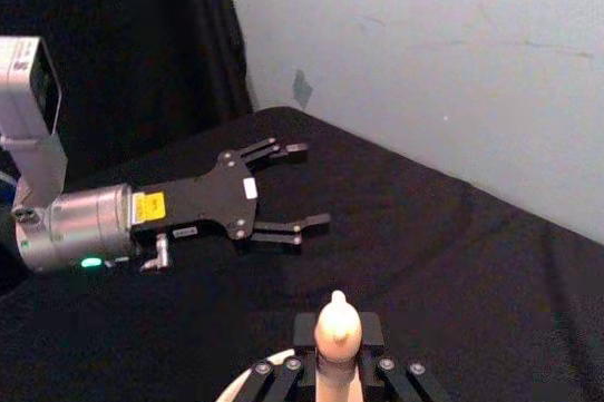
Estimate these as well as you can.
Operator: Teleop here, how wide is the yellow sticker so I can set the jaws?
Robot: 1.0 inches.
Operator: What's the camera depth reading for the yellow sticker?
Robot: 13.2 inches.
